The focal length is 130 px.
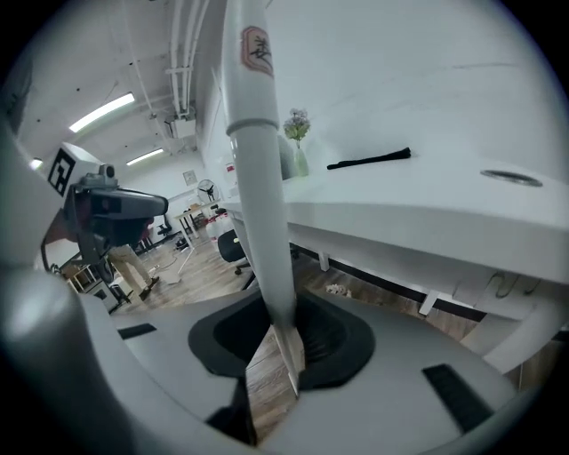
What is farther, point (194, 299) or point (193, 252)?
point (193, 252)

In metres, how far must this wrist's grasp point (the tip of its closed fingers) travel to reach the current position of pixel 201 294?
1.539

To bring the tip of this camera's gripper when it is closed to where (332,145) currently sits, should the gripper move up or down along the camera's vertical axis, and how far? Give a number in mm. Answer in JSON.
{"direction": "up", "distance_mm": 473}

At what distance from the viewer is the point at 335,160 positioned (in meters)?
0.672

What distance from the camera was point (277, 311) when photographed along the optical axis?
77mm

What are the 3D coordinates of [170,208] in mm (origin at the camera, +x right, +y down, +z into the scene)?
(-4665, -623, 4552)

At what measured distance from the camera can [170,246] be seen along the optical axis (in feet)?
11.150

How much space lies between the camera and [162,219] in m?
4.408

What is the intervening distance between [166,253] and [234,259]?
3433 millimetres

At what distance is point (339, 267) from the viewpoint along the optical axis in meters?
1.043

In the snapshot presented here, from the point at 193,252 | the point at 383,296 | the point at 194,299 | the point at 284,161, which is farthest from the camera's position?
the point at 193,252

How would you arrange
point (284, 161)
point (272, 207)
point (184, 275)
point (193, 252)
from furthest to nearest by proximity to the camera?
1. point (193, 252)
2. point (184, 275)
3. point (284, 161)
4. point (272, 207)

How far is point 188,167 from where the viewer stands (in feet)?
15.456

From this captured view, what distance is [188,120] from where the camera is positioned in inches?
96.33

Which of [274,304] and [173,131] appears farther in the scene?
[173,131]

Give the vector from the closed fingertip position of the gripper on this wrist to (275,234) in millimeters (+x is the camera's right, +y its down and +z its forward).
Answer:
(3, -48, -42)

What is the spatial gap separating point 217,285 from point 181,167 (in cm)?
563.7

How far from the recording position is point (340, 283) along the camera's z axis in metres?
0.913

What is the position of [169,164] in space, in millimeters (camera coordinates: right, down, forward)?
(-4618, -2376, 4202)

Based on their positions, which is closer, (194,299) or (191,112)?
(194,299)

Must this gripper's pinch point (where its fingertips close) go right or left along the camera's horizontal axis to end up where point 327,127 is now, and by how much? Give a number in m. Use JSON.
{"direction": "right", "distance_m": 0.241}

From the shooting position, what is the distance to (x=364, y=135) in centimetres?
48.4

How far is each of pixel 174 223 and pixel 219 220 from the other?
4238mm

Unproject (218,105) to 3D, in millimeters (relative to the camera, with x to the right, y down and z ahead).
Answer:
(-1025, -1858, 1574)

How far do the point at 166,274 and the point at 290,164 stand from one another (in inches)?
82.56

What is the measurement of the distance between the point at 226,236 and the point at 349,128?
3.871ft

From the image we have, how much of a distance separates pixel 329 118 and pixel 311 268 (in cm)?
112.8
